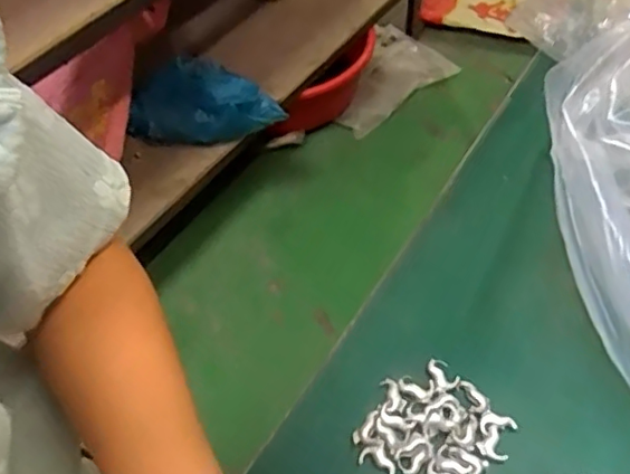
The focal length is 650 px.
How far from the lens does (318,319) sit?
47.61 inches

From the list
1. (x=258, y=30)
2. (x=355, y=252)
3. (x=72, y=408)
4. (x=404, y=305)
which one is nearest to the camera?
(x=72, y=408)

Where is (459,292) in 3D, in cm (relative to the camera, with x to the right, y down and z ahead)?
(9.2, 3.5, 41.5)

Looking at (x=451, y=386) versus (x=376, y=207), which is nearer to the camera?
(x=451, y=386)

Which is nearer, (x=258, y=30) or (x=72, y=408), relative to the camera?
(x=72, y=408)

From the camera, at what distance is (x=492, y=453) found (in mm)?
340

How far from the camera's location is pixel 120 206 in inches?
13.87

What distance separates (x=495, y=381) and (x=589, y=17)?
0.307m

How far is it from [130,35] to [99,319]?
105.7 centimetres

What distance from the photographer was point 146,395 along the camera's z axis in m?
0.310

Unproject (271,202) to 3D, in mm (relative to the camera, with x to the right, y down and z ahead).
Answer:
(-95, -75, 1429)

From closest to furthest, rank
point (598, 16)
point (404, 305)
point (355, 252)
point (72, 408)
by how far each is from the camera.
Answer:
point (72, 408), point (404, 305), point (598, 16), point (355, 252)

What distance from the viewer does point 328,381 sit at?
364 mm

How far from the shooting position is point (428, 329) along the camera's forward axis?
390 millimetres

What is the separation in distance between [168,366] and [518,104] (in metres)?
0.353

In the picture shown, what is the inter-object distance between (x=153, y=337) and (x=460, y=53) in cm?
146.9

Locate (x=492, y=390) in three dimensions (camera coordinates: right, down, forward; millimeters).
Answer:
(99, 86, 361)

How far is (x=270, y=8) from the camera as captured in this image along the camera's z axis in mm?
1502

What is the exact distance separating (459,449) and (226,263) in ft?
3.457

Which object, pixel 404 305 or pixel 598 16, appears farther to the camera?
pixel 598 16

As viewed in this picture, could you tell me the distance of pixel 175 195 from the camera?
1176mm

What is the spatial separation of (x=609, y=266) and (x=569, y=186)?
41 mm

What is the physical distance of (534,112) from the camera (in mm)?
518
